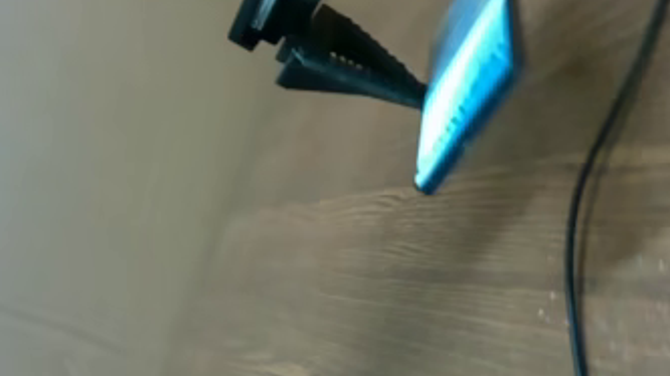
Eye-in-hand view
Operator: Any idea how far the point at [230, 65] is from the point at [57, 65], in millimeters?
Robot: Roughly 248mm.
Operator: Let me know the depth of the point at [339, 300]. In millimeters, please.
Robot: Maybe 541mm.
Operator: Measure the point at [282, 210] to the point at [242, 336], straight line. In millimeters, please.
Robot: About 150mm, straight-line.
Operator: Out of the point at [242, 336] and the point at [186, 183], which is closer in?
Robot: The point at [242, 336] is the nearer one.
Operator: Please tell me the depth of the point at [479, 85] as seen from the camera. In millimeters, please.
Robot: I'd estimate 247mm.
Operator: please estimate depth for the point at [57, 65]
In millimeters, please.
Robot: It's 938mm away.
